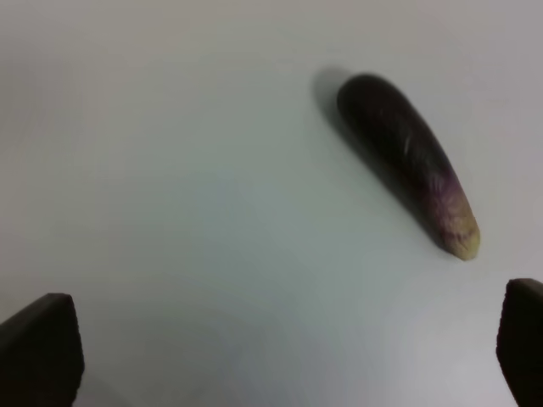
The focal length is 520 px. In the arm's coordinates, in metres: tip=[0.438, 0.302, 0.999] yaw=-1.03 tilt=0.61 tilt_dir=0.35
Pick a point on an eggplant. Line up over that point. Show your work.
Eggplant: pixel (407, 161)
Where the gripper would land: (235, 310)
Gap right in the picture ≈ 0.115 m
Gap up in the picture ≈ 0.094 m
Picture right, in the arm's axes = (cos(yaw), sin(yaw)) = (cos(-1.03), sin(-1.03)) = (0.515, -0.857)
Picture up, in the arm's axes = (-sin(yaw), cos(yaw)) = (0.857, 0.515)
Move = gap right × picture right + gap up × picture up = 0.115 × (0.515, -0.857) + 0.094 × (0.857, 0.515) = (0.140, -0.050) m
Goal = tip + move = (0.438, 0.302) + (0.140, -0.050) = (0.578, 0.252) m
Distance to move = √(0.140² + (-0.050)²) = 0.149 m
Already lined up (within 0.02 m)? 0.149 ≥ 0.02, so no
